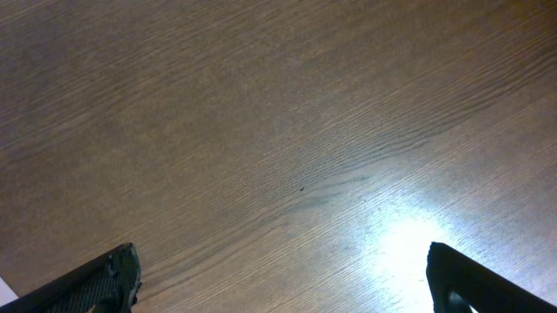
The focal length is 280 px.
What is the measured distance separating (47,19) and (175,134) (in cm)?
14.3

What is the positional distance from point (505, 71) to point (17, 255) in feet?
1.69

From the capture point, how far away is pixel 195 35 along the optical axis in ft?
0.84

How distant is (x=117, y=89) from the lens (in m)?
0.25

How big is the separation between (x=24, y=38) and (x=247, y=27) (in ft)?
0.62

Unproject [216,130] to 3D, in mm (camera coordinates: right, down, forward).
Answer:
(-59, -24, 265)

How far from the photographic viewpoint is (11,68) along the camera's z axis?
23.6 centimetres

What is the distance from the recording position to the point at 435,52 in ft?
0.96

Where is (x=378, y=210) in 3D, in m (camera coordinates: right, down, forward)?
(0.104, 0.056, 0.295)

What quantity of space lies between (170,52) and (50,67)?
102mm

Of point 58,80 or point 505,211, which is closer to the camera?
point 58,80

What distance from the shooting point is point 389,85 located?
0.945 feet

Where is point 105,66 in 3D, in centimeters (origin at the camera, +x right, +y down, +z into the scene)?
(-15.4, -8.0, 24.7)

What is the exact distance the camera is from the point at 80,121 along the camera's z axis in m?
0.25

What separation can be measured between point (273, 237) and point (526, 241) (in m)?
0.29

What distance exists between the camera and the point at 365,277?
11.75 inches

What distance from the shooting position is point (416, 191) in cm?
30.1

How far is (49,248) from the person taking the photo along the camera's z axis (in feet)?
0.82

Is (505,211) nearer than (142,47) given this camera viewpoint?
No

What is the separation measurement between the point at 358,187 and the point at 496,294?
0.23 meters
